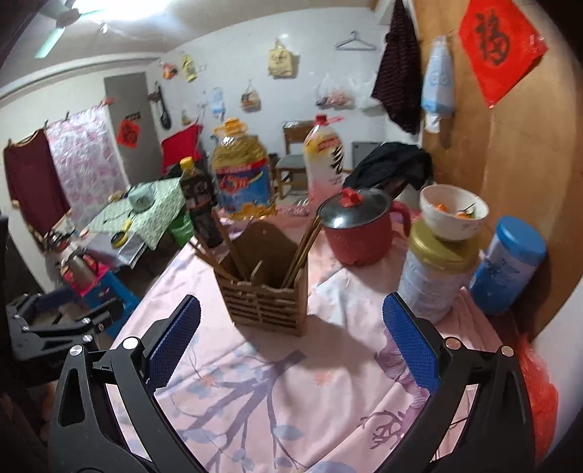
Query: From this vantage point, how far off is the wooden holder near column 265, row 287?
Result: The camera is 13.1 inches from the wooden holder near column 265, row 287.
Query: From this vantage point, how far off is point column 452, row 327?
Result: The camera is 12.4 inches from point column 452, row 327.
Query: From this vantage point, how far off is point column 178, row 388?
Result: The camera is 11.5 inches from point column 178, row 388.
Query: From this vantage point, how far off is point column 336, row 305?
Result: The camera is 16.5 inches from point column 336, row 305.
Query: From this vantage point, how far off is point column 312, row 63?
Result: The camera is 74.5 inches from point column 312, row 63.
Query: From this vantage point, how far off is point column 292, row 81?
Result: The camera is 80.9 inches from point column 292, row 81.
